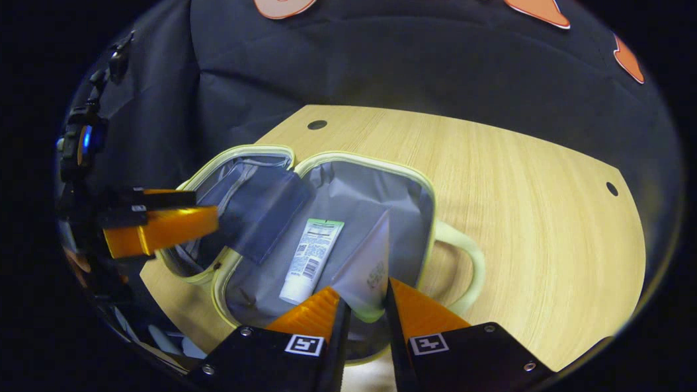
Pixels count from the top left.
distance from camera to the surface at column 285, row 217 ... 11 in
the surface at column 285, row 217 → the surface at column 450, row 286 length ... 9 in
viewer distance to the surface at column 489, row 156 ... 15 in
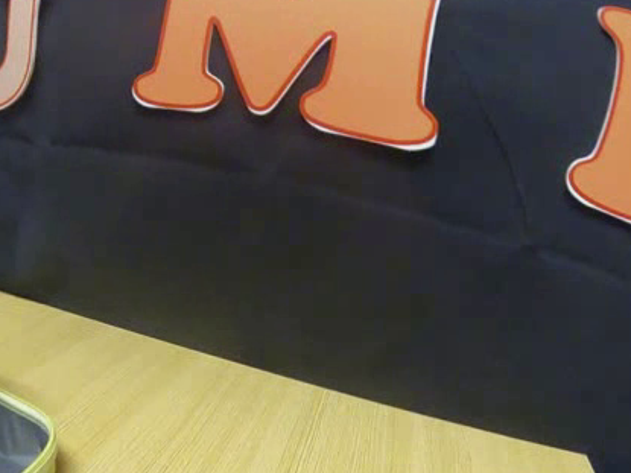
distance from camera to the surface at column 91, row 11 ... 22 in
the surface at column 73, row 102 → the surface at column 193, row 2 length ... 9 in
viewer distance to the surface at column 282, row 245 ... 24 in
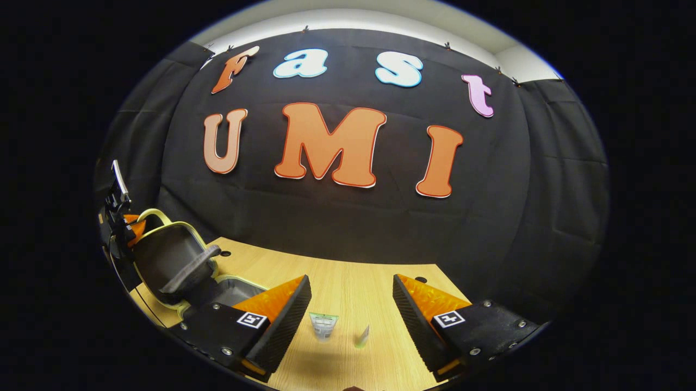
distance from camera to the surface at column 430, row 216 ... 24 in
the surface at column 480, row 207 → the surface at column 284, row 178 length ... 31 in
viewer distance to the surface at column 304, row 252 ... 27 in
